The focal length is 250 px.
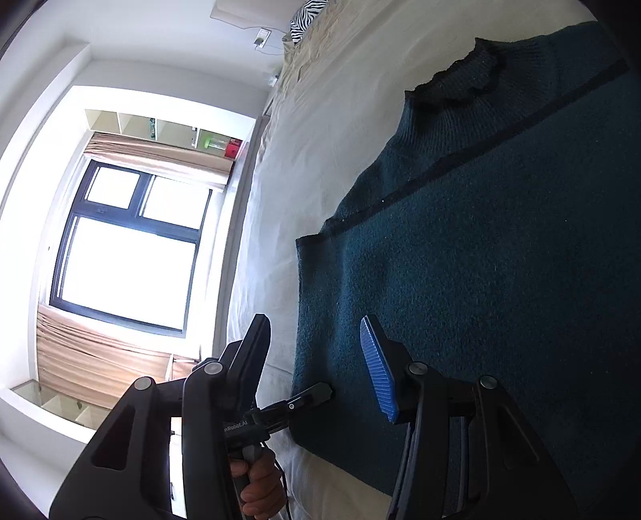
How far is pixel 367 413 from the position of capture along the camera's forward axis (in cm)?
17.0

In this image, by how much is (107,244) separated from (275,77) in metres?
2.34

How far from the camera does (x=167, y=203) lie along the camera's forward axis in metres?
2.39

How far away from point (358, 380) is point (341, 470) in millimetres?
100

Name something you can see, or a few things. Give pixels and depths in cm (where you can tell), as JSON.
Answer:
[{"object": "sweater", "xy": [480, 280], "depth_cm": 12.2}, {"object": "bright window", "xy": [128, 257]}]

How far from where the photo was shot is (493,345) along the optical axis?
10.4 centimetres

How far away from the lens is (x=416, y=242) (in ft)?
0.56

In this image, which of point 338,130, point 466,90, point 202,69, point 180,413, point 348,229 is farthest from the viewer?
point 202,69

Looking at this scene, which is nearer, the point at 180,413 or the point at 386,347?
the point at 180,413

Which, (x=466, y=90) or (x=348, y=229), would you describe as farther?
(x=348, y=229)

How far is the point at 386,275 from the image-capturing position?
0.19 metres

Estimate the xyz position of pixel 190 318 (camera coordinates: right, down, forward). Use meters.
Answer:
(-1.271, 0.622, 2.272)

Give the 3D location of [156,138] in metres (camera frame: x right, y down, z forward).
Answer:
(-1.707, -1.296, 2.061)

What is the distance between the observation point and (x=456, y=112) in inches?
5.96

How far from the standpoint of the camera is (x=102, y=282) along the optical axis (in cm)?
187.6

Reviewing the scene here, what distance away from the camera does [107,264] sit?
1.94 metres

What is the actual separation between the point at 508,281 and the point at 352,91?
1.216 feet

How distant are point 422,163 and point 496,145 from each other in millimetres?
68
